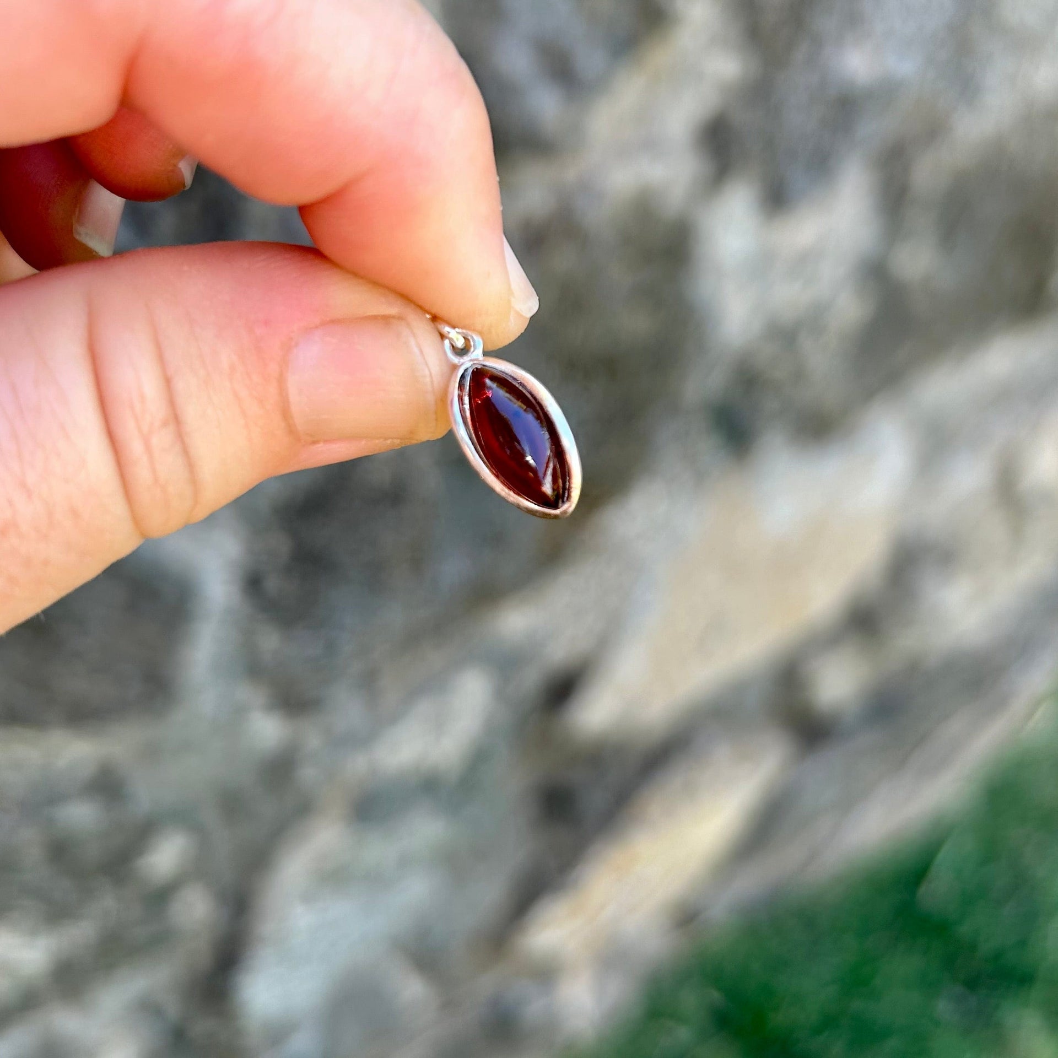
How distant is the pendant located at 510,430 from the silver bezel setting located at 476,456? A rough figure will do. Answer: 4 millimetres
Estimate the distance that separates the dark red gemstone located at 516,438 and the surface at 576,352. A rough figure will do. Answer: 24 millimetres
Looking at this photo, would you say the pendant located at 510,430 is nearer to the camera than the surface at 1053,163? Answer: yes
